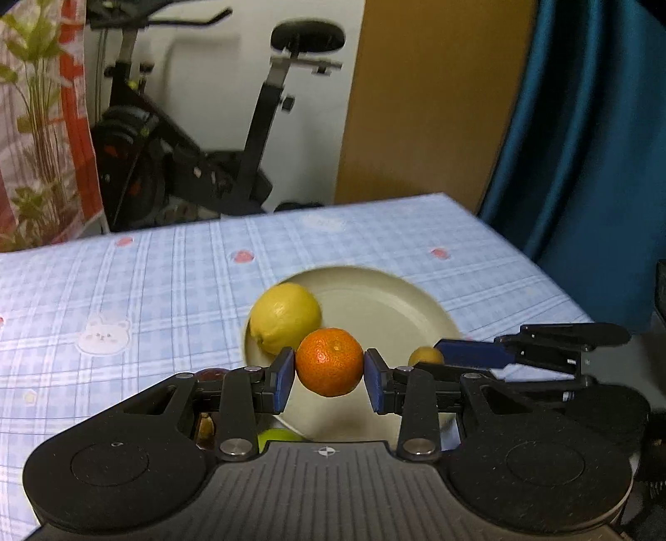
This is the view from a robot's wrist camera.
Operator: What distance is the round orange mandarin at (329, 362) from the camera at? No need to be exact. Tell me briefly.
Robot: Close to 136 mm.
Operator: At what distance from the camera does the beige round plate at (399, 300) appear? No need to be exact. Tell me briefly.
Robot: Roughly 310 mm from the viewpoint.
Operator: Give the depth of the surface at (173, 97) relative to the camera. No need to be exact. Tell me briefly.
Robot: It's 1005 mm away.
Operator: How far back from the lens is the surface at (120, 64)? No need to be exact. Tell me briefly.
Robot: Roughly 673 mm from the viewpoint.
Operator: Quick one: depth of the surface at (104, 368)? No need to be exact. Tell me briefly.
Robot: Approximately 215 mm.
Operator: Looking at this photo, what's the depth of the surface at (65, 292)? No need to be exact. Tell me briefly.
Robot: Close to 268 mm.
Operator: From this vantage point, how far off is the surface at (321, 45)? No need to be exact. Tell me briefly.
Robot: It's 641 mm away.
